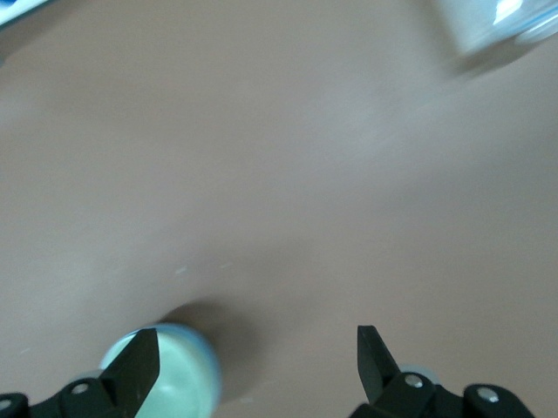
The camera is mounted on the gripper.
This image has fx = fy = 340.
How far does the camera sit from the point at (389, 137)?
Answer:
40.7 cm
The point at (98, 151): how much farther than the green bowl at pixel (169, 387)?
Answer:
5.9 cm
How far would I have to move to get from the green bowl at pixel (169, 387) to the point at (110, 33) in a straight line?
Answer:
42.3 cm
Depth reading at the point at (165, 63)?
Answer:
41.2 cm
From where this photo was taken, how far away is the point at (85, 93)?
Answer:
41.6 cm
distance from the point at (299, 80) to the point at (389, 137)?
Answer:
12.8 cm
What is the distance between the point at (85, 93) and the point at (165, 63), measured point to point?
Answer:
10.7 cm
